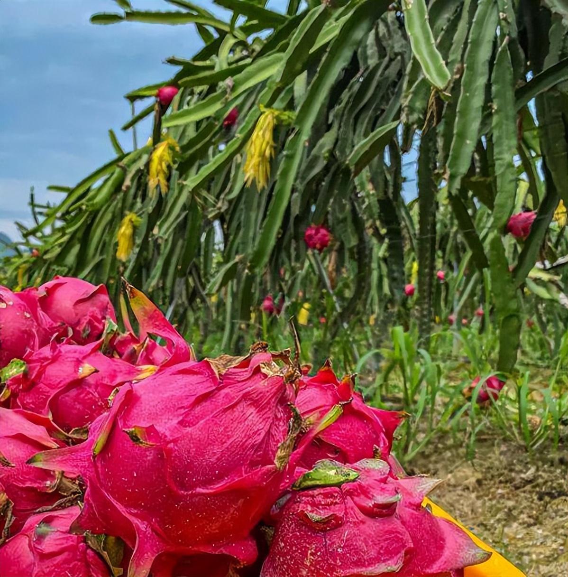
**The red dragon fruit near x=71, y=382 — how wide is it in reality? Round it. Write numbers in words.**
seven centimetres

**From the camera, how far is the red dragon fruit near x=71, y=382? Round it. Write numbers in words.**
eighty-two centimetres

